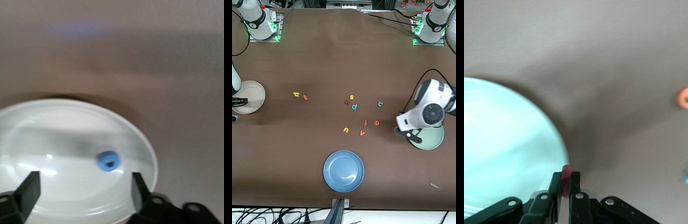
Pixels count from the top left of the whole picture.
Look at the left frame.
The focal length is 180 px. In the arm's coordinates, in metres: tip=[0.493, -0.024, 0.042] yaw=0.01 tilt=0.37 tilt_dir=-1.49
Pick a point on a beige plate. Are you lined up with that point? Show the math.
Beige plate: pixel (56, 135)
Where the gripper would land: (87, 148)
Offset right in the image ~ -0.032 m
Offset up in the image ~ 0.019 m
Image right, in the arm's axes = (cos(yaw), sin(yaw)) = (cos(0.01), sin(0.01)) = (1.000, 0.010)
Image up, in the arm's axes = (-sin(yaw), cos(yaw)) = (-0.010, 1.000)
Move = offset right * image right + offset up * image up = -0.032 * (1.000, 0.010) + 0.019 * (-0.010, 1.000) = (-0.032, 0.019) m
New position = tip + move = (0.493, -0.024) + (-0.032, 0.019) = (0.461, -0.005) m
Length of the move = sqrt((-0.032)**2 + 0.019**2) = 0.037 m
Lined up (within 0.02 m)? 0.037 >= 0.02, so no
